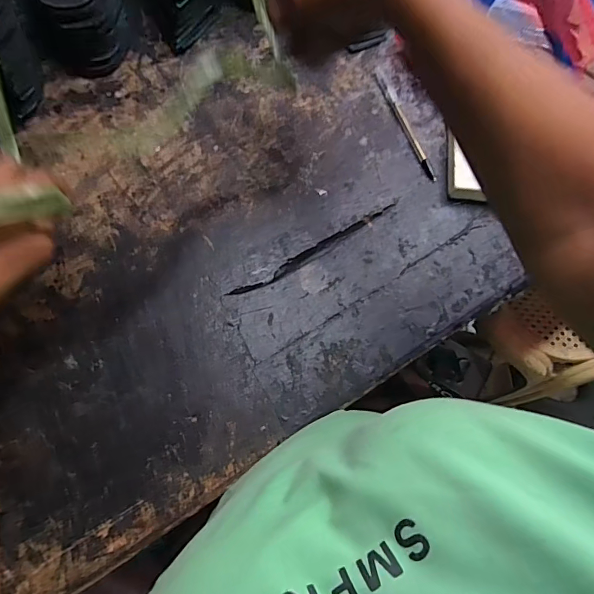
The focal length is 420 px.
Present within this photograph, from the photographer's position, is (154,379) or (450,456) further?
(154,379)

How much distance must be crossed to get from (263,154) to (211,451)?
0.32m

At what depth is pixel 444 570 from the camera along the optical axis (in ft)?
0.52

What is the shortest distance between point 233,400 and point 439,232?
0.28 metres

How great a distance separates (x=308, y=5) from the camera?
0.34 m

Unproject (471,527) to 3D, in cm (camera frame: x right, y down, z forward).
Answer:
(6.8, 9.1, 16.0)

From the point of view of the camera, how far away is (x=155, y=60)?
0.53 m

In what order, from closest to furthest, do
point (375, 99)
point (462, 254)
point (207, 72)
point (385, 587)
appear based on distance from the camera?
point (385, 587) → point (207, 72) → point (462, 254) → point (375, 99)

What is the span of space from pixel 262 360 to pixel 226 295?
7.6cm

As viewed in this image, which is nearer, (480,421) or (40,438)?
(480,421)

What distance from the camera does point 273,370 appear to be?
1.311 ft

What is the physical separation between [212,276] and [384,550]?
0.31 metres

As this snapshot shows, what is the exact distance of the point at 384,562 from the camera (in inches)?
6.67

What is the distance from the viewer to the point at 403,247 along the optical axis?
0.46 m

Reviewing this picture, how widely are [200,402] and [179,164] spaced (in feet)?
0.86

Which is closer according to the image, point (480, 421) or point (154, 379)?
point (480, 421)

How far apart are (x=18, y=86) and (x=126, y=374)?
32.7 cm

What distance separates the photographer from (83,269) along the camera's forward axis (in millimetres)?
425

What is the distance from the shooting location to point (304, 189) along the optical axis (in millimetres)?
477

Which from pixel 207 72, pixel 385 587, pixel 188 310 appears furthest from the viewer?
pixel 188 310

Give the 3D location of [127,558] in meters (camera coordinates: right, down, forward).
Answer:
(-0.146, 0.225, 0.335)

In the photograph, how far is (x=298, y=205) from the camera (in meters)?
0.47

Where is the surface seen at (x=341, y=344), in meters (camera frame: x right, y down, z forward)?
(0.042, 0.049, 0.414)
